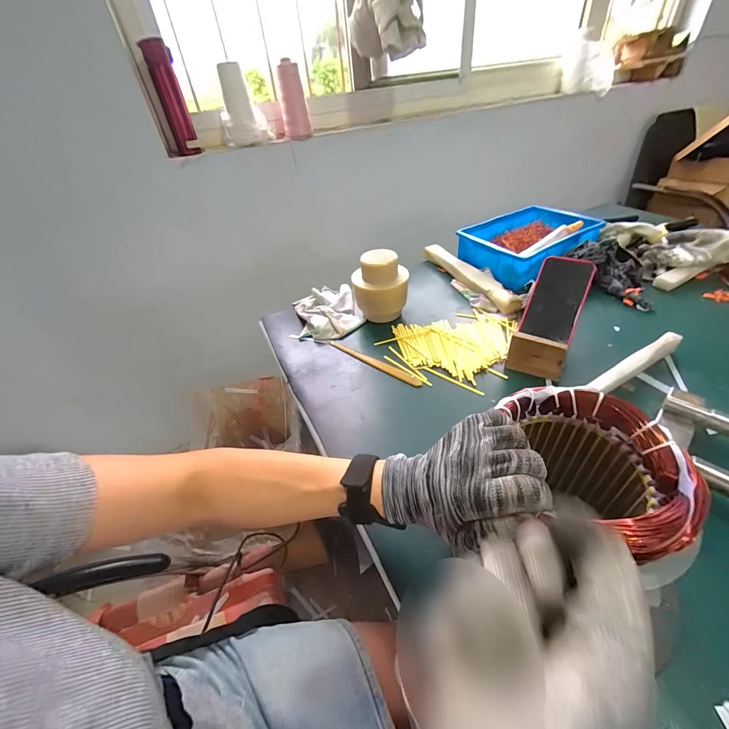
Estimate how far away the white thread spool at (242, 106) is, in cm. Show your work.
Endpoints: (217, 63), (258, 144)
Real size ≈ 23.7 cm
Size in the image = √((258 − 217)² + (144 − 63)²) = 91 px
Focal length ≈ 340 px
Depth = focal length × real size ÷ size in the image = 340 × 23.7 ÷ 91 = 88.5 cm
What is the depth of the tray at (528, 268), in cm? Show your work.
Endpoints: (473, 266), (604, 221)
Real size ≈ 33.1 cm
Size in the image = √((604 − 473)² + (266 − 221)²) = 139 px
Depth = focal length × real size ÷ size in the image = 340 × 33.1 ÷ 139 = 81.0 cm
